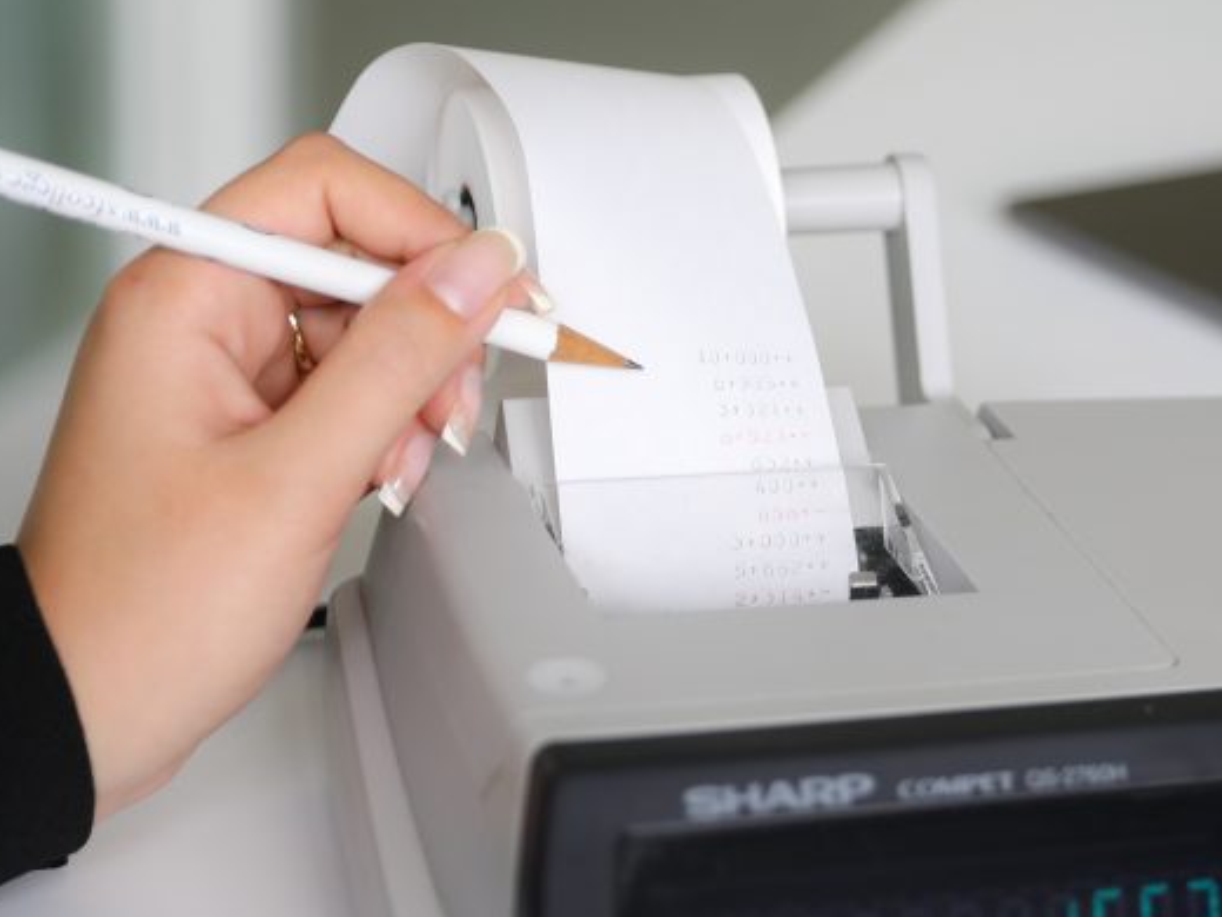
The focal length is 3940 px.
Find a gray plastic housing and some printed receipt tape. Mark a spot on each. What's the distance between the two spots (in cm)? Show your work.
Gray plastic housing: at (1023, 631), depth ≈ 63.5 cm
Printed receipt tape: at (647, 295), depth ≈ 66.2 cm
Gap in the image plane ≈ 8.5 cm
Depth gap = 66.2 - 63.5 = 2.7 cm
Total distance = √(gap in the image plane² + depth gap²) = √(8.5² + 2.7²) = 8.9 cm
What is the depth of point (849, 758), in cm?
59.5
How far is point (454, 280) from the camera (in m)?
0.638
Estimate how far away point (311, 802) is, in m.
0.692
